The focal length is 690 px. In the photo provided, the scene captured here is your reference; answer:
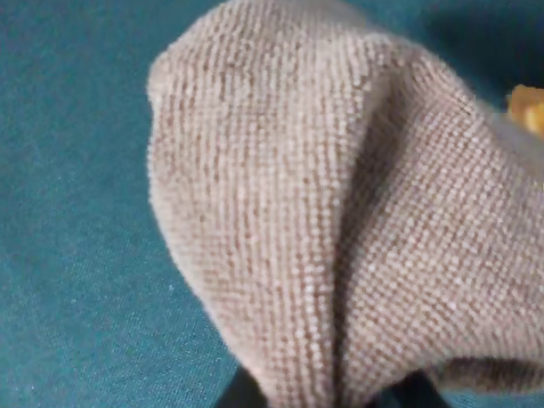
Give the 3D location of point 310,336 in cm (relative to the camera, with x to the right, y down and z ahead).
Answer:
(0.4, 1.5, 8.0)

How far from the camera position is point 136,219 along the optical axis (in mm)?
403

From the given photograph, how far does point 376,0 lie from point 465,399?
0.701ft

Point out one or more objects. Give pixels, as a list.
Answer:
- cloth (384, 239)

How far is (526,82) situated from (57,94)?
0.255m

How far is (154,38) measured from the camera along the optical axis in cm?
38.2

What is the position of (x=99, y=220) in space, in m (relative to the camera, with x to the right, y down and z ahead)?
(-0.100, 0.010, 0.409)

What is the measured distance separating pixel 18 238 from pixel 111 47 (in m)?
0.130

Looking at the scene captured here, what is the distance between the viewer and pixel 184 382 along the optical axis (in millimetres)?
412

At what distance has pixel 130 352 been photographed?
1.372ft

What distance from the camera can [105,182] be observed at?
0.404m

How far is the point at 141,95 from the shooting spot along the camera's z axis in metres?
0.389

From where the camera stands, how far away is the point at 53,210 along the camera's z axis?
1.365 feet

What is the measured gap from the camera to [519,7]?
0.331 m

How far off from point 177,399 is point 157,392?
0.041ft
